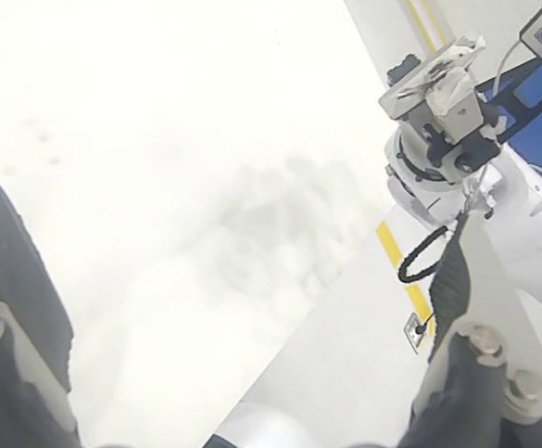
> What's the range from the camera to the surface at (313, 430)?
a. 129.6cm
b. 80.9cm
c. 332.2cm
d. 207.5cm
a.
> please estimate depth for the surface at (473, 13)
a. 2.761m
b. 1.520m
a.
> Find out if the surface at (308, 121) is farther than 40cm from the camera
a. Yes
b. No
a.
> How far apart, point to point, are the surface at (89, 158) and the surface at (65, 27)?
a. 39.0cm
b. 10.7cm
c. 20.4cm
b.
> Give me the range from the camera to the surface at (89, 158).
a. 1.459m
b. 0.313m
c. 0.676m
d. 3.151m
b.
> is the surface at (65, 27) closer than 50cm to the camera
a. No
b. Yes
b.
